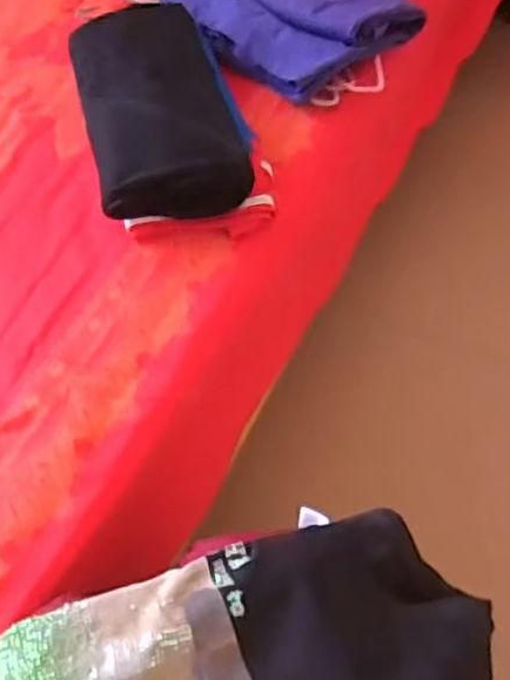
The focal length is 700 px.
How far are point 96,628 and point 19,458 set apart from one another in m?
0.141

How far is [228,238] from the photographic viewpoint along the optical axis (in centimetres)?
60.5

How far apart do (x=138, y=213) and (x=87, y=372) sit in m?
0.142

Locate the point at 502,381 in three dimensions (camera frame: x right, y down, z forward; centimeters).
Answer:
(41.0, 6.8, 116.8)

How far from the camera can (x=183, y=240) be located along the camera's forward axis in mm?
601

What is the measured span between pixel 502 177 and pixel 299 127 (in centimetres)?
69.0

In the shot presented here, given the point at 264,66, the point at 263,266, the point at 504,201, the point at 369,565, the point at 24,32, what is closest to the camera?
the point at 369,565

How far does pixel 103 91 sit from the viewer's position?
0.651 metres

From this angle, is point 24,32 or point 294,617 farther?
point 24,32

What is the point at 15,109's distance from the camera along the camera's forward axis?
2.358 feet

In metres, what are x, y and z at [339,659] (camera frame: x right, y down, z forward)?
(0.046, 0.174, 0.390)

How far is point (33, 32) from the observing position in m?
0.793

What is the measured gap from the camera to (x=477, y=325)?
1.159 metres

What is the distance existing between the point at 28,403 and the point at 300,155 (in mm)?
350

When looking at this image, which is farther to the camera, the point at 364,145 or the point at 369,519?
the point at 364,145

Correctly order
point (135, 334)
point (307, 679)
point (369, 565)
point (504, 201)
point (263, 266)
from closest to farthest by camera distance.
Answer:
1. point (307, 679)
2. point (369, 565)
3. point (135, 334)
4. point (263, 266)
5. point (504, 201)

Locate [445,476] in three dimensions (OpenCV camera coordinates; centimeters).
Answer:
(32.8, 23.3, 121.4)

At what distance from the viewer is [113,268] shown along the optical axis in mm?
583

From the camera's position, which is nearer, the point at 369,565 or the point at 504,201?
the point at 369,565

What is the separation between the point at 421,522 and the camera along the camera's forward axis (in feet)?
4.016

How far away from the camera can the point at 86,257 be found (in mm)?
592

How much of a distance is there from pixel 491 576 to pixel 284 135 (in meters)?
0.840

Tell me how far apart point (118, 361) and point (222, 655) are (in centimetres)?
22.9
